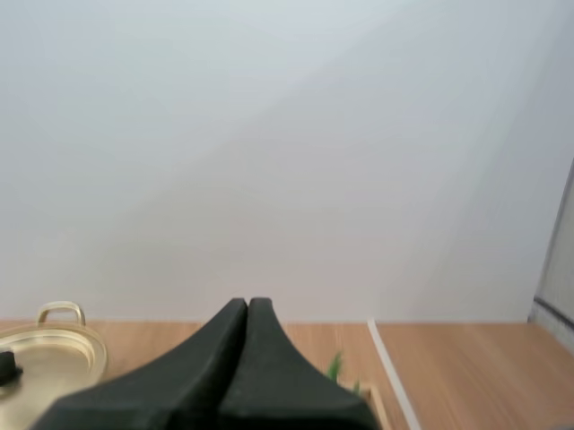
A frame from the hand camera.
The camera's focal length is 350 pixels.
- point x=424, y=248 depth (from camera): 508mm
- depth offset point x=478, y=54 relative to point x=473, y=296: -108mm
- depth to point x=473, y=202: 488mm
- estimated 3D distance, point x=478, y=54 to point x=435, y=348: 394mm
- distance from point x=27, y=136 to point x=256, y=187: 300mm
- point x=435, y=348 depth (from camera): 485mm
